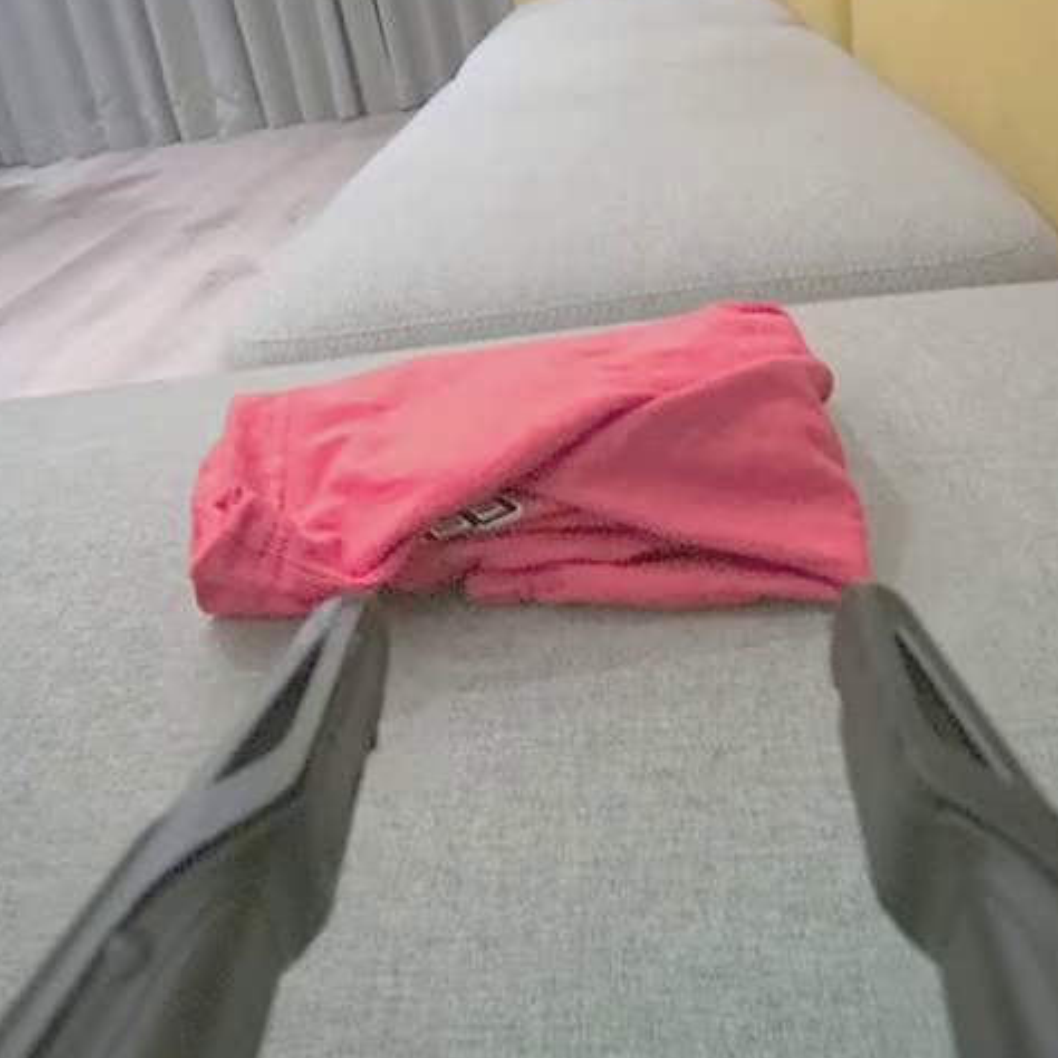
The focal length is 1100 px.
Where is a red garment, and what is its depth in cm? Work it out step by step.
Position in the image: (617, 458)
Endpoints: (197, 485), (841, 448)
Apparent span = √((841 − 197)² + (485 − 448)²) = 645 px
Actual span ≈ 17.0 cm
Distance = focal length × actual span ÷ apparent span = 1100 × 17.0 ÷ 645 = 29.0 cm
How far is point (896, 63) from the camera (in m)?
1.238
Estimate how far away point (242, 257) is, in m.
2.240
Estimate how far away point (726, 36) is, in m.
1.403
